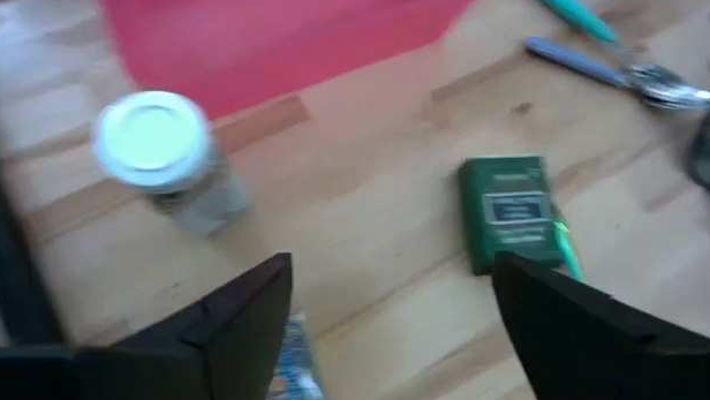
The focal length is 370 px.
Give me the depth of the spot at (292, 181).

Close to 27.0 cm.

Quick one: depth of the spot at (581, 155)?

30.7 cm, roughly.

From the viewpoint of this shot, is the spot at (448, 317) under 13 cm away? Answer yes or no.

No.

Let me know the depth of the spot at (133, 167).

Approximately 15.3 cm.

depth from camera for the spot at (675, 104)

Its depth is about 32.2 cm.

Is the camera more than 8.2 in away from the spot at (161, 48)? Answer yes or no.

Yes.

